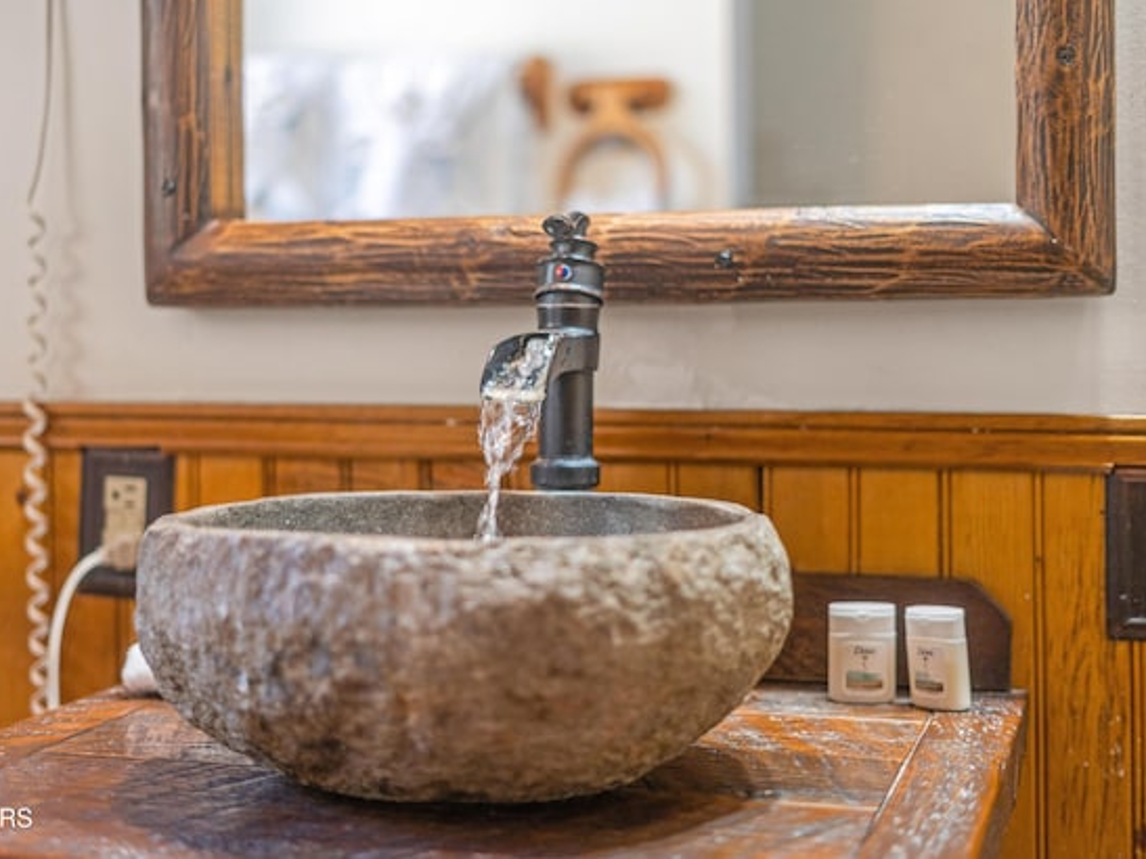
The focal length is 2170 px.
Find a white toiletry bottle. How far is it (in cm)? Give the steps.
Location: (862, 652)
Endpoints: (860, 602), (862, 702)
Size in pixels = √((862 - 860)² + (702 - 602)²) = 100 px
True size ≈ 7.1 cm
Distance = focal length × true size / size in pixels = 2170 × 7.1 / 100 = 154.1 cm
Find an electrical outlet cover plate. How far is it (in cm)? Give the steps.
Location: (120, 487)
Endpoints: (80, 522), (170, 455)
Size in pixels = √((170 - 80)² + (522 - 455)²) = 112 px
True size ≈ 9.2 cm
Distance = focal length × true size / size in pixels = 2170 × 9.2 / 112 = 178.2 cm
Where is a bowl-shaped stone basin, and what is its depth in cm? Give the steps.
Location: (464, 637)
Endpoints: (143, 637), (784, 631)
Size in pixels = √((784 - 143)² + (637 - 631)²) = 641 px
True size ≈ 35.9 cm
Distance = focal length × true size / size in pixels = 2170 × 35.9 / 641 = 121.5 cm
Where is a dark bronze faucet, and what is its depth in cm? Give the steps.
Location: (564, 355)
Endpoints: (558, 489), (566, 214)
Size in pixels = √((566 - 558)² + (489 - 214)²) = 275 px
True size ≈ 19.4 cm
Distance = focal length × true size / size in pixels = 2170 × 19.4 / 275 = 153.1 cm
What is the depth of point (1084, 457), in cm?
156.2
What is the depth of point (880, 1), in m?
1.669
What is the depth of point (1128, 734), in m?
1.554
